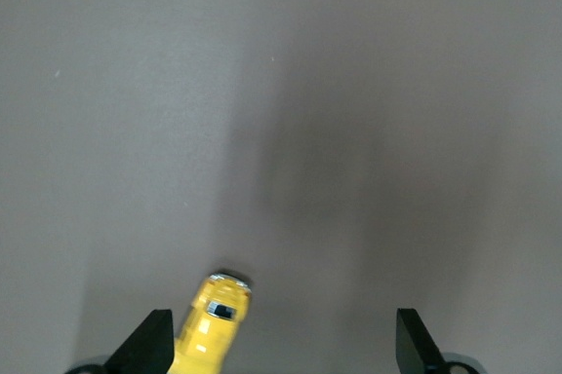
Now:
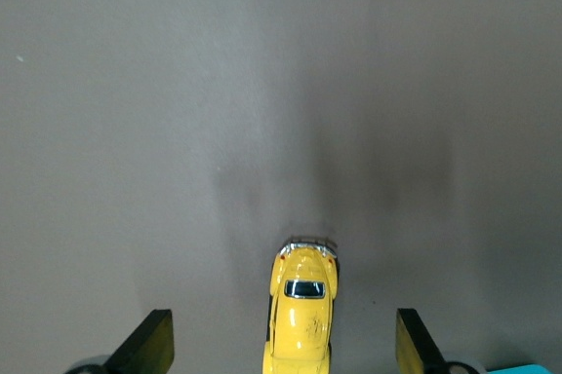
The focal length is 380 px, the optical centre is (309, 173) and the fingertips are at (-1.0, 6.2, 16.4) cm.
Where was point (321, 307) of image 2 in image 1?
[229, 326]
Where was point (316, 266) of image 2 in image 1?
[234, 296]
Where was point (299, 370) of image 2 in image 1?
[198, 368]
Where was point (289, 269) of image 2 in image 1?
[213, 292]
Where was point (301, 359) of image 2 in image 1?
[202, 360]
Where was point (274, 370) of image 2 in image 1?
[180, 364]
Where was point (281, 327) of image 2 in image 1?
[195, 334]
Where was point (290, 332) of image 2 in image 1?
[200, 339]
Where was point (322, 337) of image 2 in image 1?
[222, 348]
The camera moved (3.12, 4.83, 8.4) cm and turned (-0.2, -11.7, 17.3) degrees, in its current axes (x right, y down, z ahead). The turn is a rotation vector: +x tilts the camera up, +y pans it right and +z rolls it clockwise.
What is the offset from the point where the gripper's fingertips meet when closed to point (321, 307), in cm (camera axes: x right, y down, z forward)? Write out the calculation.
In image 1: (229, 326)
Lens distortion: small
Corrected for the turn = (229, 326) rotated by (0.2, 11.7, -17.3) degrees = (355, 328)
Shift in x = 355 - 321 = 34 px
Pixels from centre = 355 - 309 = 46 px
Depth = (focal length * move right - pixels from centre * move ahead) / shift = (380 * 3.12 - 46 * 8.4) / 34 = (1185.6 - 386.4) / 34 = 799.2 / 34 = 23.5 cm
Right of the camera = (x - centre x) * depth / focal length = (321 - 309) * 23.5 / 380 = 0.7 cm
Down from the camera = (y - centre y) * depth / focal length = (307 - 173) * 23.5 / 380 = 8.3 cm
From the fingertips = (right, down, depth) - fingertips = (0.7, 8.3, 23.5) - (-1.0, 6.2, 16.4) = (1.7, 2.1, 7.1) cm
Between the fingers? no
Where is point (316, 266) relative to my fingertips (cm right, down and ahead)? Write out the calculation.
In image 1: (234, 296)
Lens distortion: small
Corrected for the turn = (234, 296) rotated by (0.2, 11.7, -17.3) degrees = (351, 298)
Shift in x = 351 - 316 = 35 px
Pixels from centre = 351 - 309 = 42 px
Depth = (focal length * move right - pixels from centre * move ahead) / shift = (380 * 3.12 - 42 * 8.4) / 35 = (1185.6 - 352.8) / 35 = 832.8 / 35 = 23.8 cm
Right of the camera = (x - centre x) * depth / focal length = (316 - 309) * 23.8 / 380 = 0.4 cm
Down from the camera = (y - centre y) * depth / focal length = (266 - 173) * 23.8 / 380 = 5.8 cm
From the fingertips = (right, down, depth) - fingertips = (0.4, 5.8, 23.8) - (-1.0, 6.2, 16.4) = (1.4, -0.4, 7.4) cm
Between the fingers? no
